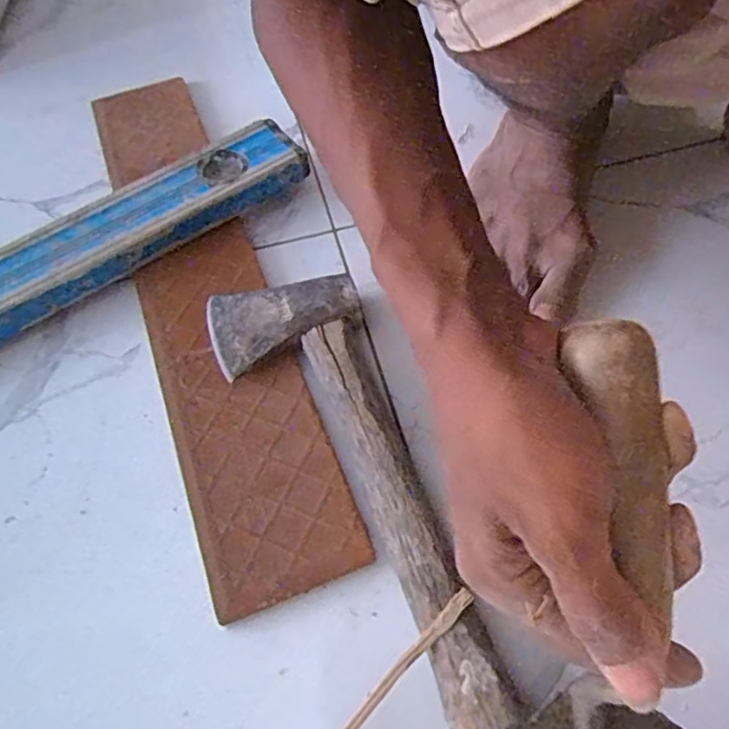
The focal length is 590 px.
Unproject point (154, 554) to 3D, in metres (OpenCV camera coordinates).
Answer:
(-0.120, 0.109, 0.339)

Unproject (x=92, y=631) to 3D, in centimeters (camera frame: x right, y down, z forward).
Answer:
(-14.8, 14.5, 32.1)

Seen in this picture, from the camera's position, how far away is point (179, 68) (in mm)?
788

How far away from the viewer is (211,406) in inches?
14.67

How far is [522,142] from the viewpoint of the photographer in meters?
0.434

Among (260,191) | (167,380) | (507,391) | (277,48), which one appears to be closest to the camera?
(507,391)

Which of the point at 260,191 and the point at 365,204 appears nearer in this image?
the point at 365,204

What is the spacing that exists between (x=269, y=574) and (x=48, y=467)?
0.163 meters

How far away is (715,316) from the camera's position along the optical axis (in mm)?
397

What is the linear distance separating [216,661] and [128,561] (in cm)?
7.8

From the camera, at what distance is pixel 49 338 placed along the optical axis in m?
0.416

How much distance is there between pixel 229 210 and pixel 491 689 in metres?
0.360

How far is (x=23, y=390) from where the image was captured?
401 millimetres

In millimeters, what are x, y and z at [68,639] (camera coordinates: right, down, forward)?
(-160, 149, 320)

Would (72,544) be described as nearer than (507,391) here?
No

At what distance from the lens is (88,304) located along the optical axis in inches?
16.81

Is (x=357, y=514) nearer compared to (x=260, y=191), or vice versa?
(x=357, y=514)

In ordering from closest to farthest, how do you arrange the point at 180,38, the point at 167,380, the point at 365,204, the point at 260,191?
1. the point at 365,204
2. the point at 167,380
3. the point at 260,191
4. the point at 180,38

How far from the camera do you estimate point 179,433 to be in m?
0.363

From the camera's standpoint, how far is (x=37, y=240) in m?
0.433

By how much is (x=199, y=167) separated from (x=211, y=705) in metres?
0.364

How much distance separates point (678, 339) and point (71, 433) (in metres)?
0.400

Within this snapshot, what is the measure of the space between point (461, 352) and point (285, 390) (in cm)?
19.3
